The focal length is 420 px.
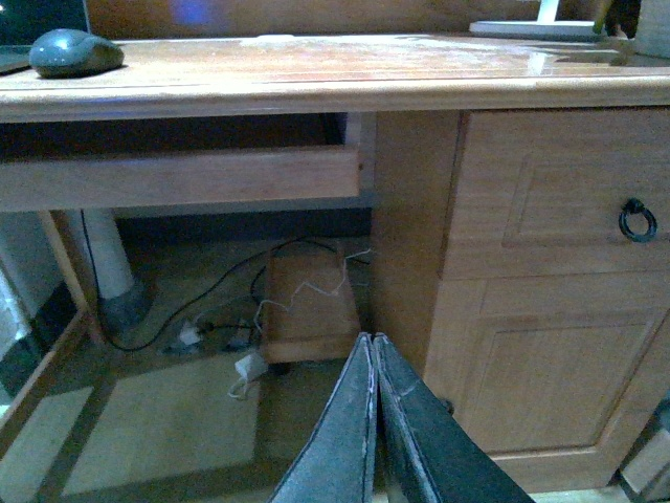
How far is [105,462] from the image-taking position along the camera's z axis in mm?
874

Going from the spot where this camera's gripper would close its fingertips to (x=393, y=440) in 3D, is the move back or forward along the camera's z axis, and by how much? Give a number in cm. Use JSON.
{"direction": "back", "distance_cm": 2.0}

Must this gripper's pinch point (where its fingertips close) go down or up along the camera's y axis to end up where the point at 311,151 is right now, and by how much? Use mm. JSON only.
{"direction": "up", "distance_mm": 120}

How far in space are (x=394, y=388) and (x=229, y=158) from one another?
340 mm

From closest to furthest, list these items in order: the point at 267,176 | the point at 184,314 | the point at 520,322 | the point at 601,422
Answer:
the point at 267,176 < the point at 520,322 < the point at 601,422 < the point at 184,314

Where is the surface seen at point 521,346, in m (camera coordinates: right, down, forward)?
(0.255, 0.123, 0.567)

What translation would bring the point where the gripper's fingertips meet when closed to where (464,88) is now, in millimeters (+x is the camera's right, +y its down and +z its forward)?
(104, -168, 259)

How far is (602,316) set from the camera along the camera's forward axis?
0.543 metres

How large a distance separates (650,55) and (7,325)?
126.6cm

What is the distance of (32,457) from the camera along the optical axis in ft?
2.896

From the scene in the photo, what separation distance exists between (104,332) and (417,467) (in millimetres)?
1327

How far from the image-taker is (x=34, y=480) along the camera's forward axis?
2.756ft

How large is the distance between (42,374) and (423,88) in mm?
1069

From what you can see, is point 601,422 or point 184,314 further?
point 184,314

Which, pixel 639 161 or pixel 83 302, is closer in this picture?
pixel 639 161

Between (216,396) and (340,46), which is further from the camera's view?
(216,396)

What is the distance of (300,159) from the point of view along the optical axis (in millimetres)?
388

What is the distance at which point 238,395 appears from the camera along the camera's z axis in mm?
1027

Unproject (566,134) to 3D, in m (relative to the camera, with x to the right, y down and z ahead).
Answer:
(0.221, -0.116, 0.396)

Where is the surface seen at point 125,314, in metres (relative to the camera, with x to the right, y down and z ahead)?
(-0.612, 0.170, 1.206)

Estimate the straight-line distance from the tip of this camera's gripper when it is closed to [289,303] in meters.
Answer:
1.115

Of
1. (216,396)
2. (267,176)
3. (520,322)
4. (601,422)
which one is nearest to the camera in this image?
(267,176)

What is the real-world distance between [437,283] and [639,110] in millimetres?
263

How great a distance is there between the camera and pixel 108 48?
0.423 meters

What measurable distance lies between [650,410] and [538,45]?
59.8cm

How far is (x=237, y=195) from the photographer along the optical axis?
40.0cm

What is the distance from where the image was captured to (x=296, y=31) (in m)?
0.817
